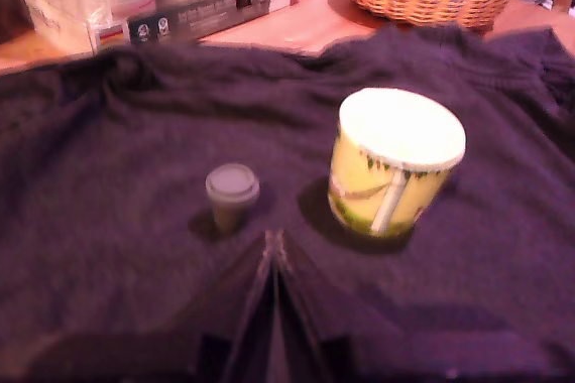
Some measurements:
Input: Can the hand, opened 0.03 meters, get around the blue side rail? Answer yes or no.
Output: I can't answer that: there isn't a blue side rail in the photo.
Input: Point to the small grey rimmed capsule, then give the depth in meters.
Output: 233,194, 0.299 meters
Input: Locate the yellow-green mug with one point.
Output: 395,162
